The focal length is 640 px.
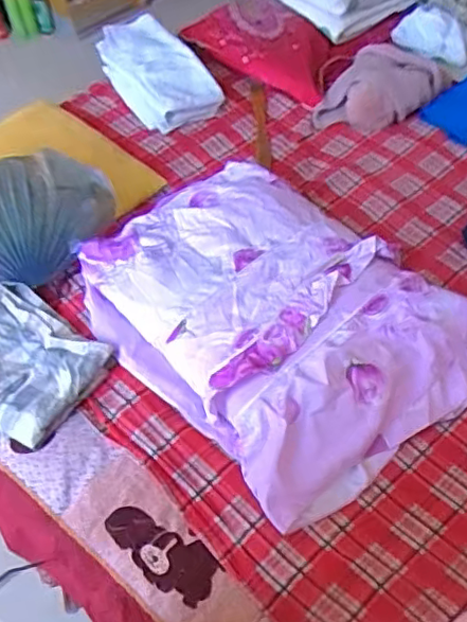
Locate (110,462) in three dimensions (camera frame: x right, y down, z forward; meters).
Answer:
(-0.211, 0.261, 1.074)

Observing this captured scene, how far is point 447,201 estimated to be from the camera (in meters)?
1.462

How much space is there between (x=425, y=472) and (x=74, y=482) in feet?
1.956

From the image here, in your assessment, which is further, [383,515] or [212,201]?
[212,201]

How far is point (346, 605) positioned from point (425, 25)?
1638 millimetres

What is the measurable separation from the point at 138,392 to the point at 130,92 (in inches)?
35.76

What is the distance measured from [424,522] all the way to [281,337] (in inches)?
15.56

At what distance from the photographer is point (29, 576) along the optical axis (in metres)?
1.271

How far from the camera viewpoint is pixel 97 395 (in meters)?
1.146

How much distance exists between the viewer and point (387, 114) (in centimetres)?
165.1

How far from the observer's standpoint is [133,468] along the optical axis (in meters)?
1.057

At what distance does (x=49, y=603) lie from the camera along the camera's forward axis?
1.265 metres

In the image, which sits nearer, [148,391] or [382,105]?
[148,391]

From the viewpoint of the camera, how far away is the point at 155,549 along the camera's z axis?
0.974m

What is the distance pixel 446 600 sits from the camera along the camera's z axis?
909mm

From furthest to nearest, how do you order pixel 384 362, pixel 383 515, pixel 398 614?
pixel 384 362 > pixel 383 515 > pixel 398 614

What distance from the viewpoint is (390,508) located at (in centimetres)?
101.2

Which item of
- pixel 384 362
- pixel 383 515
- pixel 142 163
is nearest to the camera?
pixel 383 515

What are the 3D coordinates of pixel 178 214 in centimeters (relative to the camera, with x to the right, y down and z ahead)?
(-11.2, -18.8, 136.8)

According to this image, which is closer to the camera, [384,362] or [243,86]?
[384,362]

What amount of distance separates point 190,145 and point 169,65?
255 millimetres

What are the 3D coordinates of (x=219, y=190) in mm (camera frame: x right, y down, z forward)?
(-29, -243, 1414)

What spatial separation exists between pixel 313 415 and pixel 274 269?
12.00 inches
